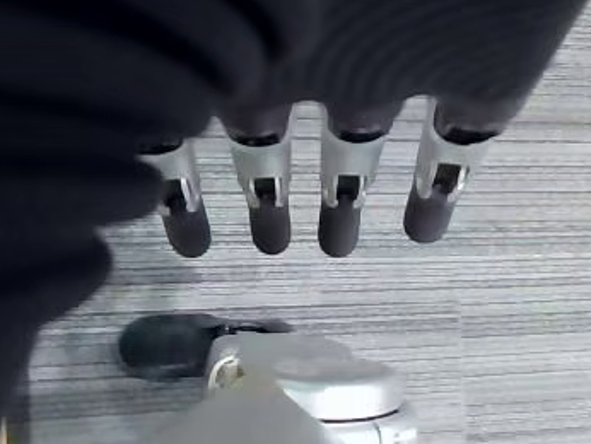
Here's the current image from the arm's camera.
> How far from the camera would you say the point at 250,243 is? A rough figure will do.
Somewhere near 60 centimeters.
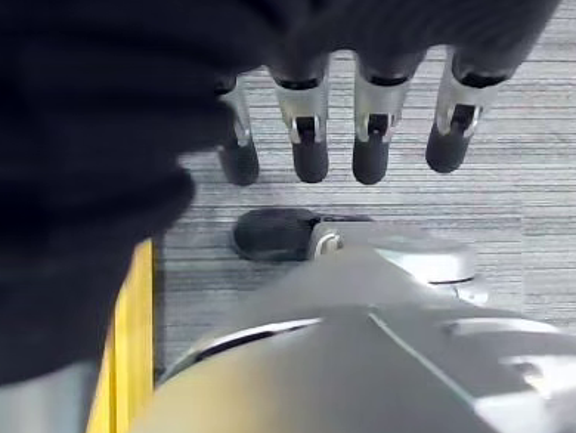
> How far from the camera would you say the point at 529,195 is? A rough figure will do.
Somewhere near 60 centimeters.
